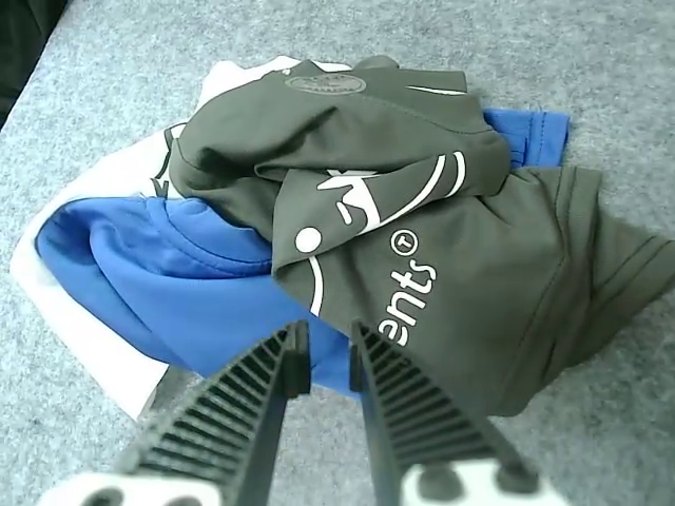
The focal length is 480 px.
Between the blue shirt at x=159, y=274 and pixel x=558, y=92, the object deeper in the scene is pixel x=558, y=92.
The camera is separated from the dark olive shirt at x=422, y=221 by 21.6 centimetres.
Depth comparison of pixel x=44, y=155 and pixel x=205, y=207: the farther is pixel x=44, y=155.
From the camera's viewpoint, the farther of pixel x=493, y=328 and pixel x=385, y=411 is pixel x=493, y=328.
